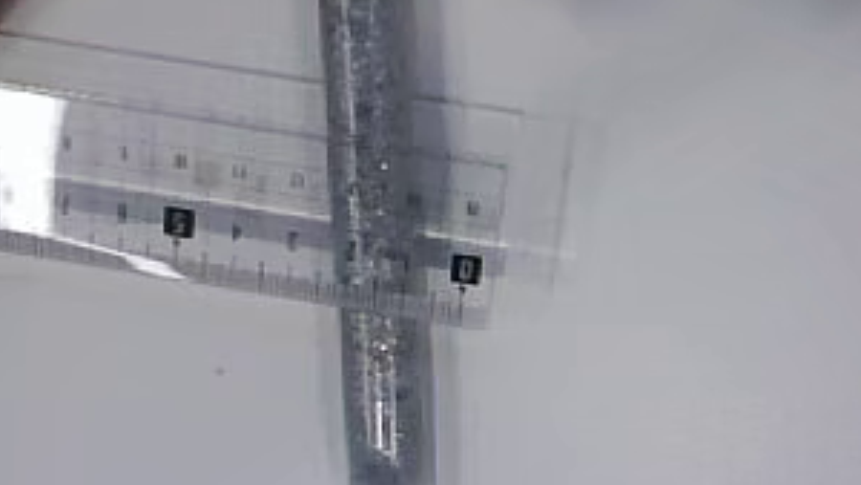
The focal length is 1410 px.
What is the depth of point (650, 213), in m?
0.24
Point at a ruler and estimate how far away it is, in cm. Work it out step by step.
Location: (165, 167)
Edges: (86, 266), (115, 53)
Size in pixels = √((115 - 86)² + (266 - 53)²) = 215 px
True size ≈ 3.8 cm
Depth = focal length × true size / size in pixels = 1410 × 3.8 / 215 = 24.9 cm
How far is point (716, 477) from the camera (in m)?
0.26
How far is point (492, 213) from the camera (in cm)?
24.7
